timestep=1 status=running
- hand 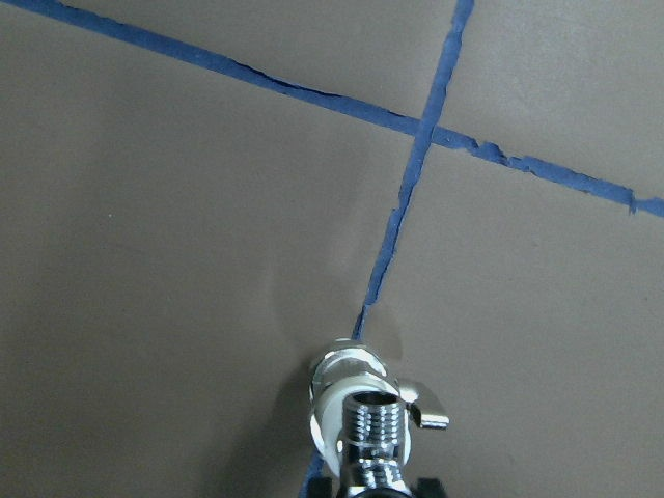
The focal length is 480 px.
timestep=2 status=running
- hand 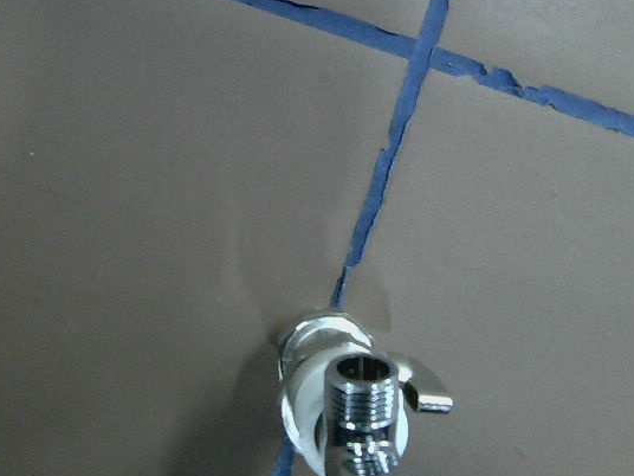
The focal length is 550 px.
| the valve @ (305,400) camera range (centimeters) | 18.5 |
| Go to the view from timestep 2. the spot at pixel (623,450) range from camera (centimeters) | 27.4 |
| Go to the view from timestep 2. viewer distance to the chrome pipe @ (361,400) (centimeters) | 15.2 |
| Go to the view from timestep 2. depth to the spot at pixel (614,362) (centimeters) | 27.0 |
